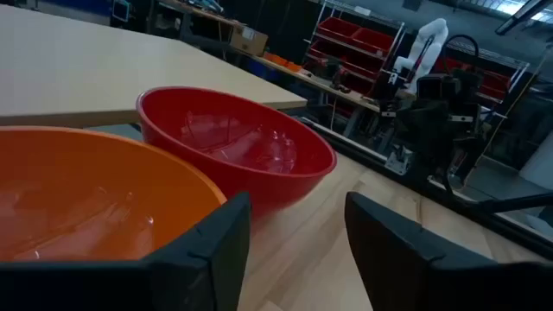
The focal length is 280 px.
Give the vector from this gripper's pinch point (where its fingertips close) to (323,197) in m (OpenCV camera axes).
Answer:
(0.070, 0.050, 0.391)

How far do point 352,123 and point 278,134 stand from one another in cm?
309.5

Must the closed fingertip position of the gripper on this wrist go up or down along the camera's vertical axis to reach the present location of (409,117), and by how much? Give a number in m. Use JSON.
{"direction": "up", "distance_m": 0.097}

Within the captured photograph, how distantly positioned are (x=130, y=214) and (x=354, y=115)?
3.338 metres

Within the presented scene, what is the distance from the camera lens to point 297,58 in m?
4.270

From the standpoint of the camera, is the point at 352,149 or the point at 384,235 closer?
the point at 384,235

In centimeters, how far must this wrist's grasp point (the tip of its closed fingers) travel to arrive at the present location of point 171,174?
18.9

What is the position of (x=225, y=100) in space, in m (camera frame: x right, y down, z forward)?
(-0.087, -0.096, 0.463)

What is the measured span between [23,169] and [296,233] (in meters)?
0.295

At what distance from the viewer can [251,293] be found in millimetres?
273

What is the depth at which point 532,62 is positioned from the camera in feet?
13.786

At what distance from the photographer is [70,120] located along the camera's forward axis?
1.282ft

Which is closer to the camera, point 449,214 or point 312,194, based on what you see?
point 312,194

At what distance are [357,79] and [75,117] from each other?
140.27 inches

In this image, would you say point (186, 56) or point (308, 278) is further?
point (186, 56)

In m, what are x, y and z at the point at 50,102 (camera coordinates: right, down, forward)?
(-0.325, -0.080, 0.395)

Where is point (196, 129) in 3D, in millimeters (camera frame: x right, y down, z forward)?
(-127, -46, 432)

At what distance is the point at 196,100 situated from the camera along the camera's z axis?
1.427 feet

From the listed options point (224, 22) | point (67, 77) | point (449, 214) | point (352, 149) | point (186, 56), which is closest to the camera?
point (67, 77)

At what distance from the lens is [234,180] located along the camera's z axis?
0.272 m

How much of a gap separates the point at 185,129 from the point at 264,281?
247 millimetres

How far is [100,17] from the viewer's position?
326.3cm

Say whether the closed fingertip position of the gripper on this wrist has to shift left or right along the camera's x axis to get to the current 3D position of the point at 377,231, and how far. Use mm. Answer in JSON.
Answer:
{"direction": "right", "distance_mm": 18}

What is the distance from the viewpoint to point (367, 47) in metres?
3.899

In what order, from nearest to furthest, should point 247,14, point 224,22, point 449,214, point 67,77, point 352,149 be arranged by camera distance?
1. point 67,77
2. point 449,214
3. point 352,149
4. point 224,22
5. point 247,14

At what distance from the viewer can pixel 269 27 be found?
4.279 metres

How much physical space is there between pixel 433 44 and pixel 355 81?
108.9 cm
